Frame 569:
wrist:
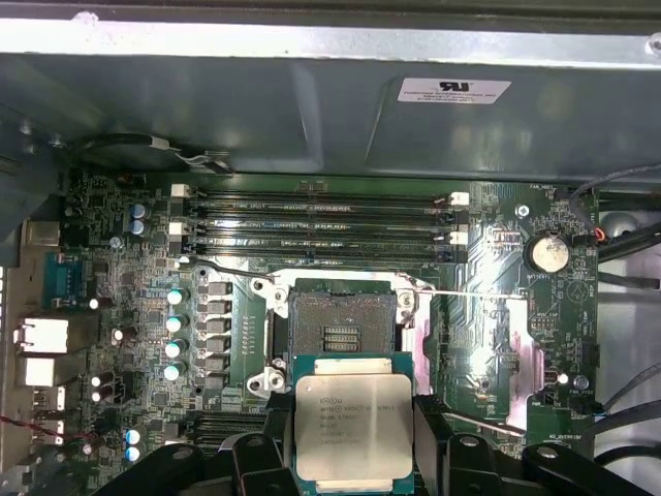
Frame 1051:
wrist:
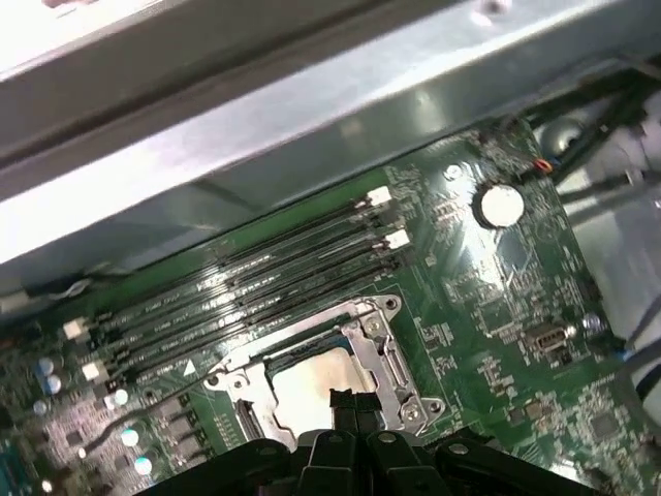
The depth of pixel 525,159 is 200 millimetres.
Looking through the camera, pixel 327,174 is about 173 millimetres away.
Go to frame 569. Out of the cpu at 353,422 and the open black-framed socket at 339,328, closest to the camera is the cpu.
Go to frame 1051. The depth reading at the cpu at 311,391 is 195 millimetres.
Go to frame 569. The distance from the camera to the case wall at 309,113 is 146 millimetres.
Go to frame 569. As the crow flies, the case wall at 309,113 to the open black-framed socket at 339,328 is 124 millimetres.
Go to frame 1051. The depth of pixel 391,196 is 200 millimetres.
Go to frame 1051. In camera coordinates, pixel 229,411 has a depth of 202 millimetres.
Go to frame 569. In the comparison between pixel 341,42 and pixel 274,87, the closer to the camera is pixel 341,42.
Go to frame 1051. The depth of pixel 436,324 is 203 millimetres.
